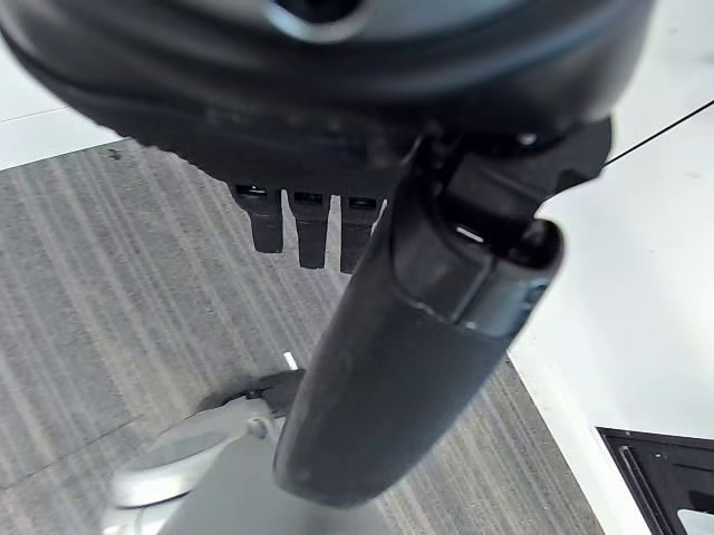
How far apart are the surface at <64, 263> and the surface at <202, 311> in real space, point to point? 0.223 m.
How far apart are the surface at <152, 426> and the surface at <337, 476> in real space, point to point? 0.624 m.
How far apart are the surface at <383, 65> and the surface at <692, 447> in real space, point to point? 0.783 m.
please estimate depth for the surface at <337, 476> 0.083 m.
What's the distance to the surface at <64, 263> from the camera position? 0.562 m.
